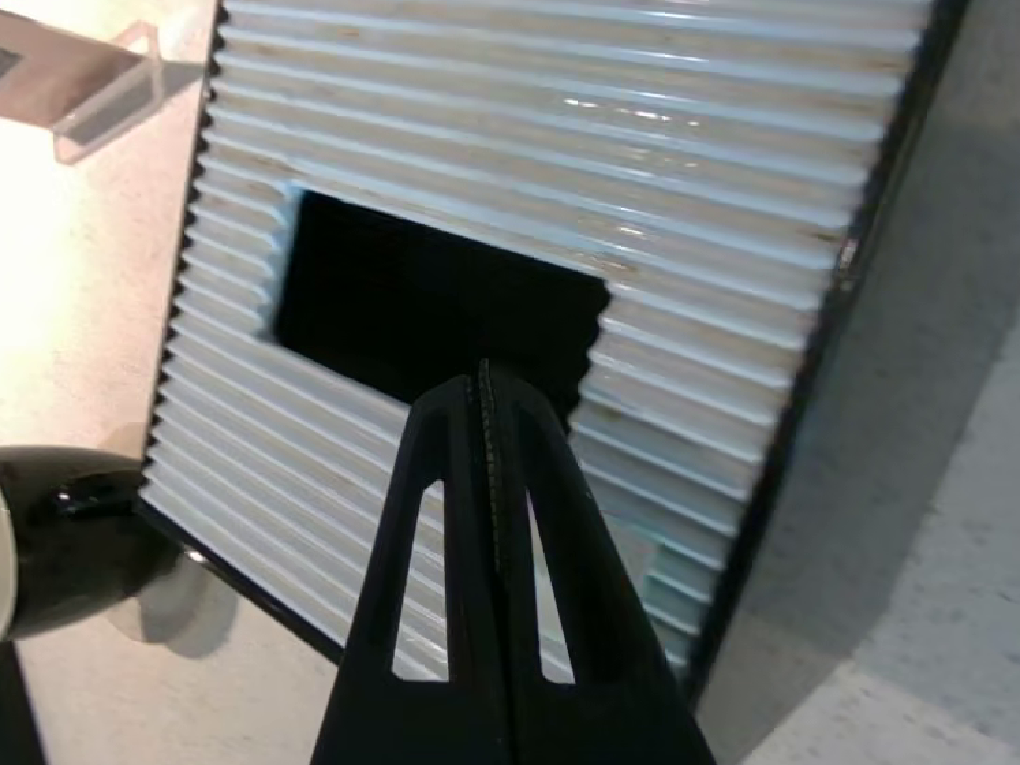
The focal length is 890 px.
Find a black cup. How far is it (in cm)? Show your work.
Pixel: (41, 547)
Opposite edges: (16, 447), (72, 621)
Size in pixels = sqrt((72 - 16)^2 + (621 - 447)^2) = 183 px
Physical size ≈ 8.3 cm
Distance from the camera = focal length * physical size / size in pixels = 890 * 8.3 / 183 = 40.4 cm
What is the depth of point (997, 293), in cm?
22.1
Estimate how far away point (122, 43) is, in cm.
44.8
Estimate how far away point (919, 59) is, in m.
0.098
